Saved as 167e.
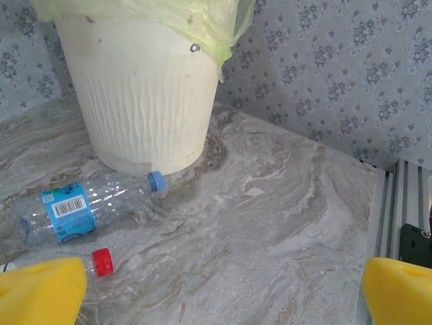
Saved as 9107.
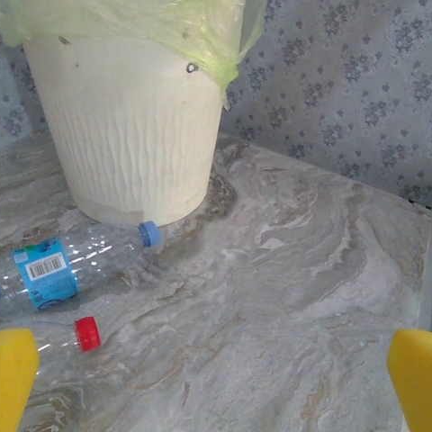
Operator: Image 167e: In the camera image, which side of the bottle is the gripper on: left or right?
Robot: right
